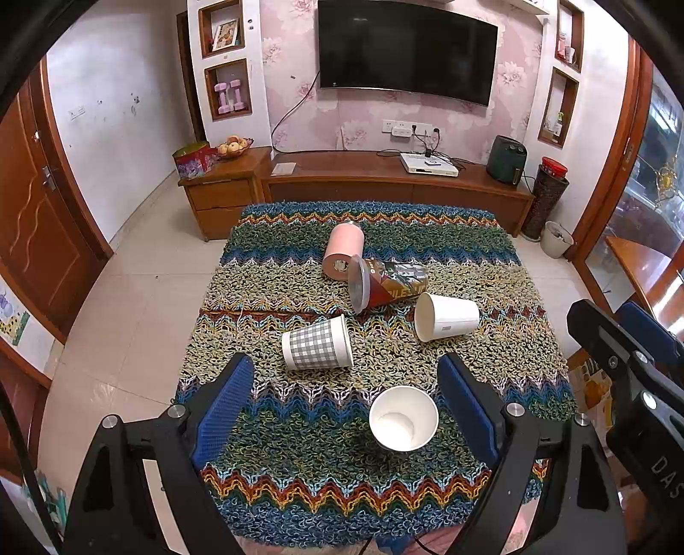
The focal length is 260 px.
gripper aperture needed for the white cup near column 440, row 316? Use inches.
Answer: 2.2 inches
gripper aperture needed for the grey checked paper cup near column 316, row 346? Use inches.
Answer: 2.2 inches
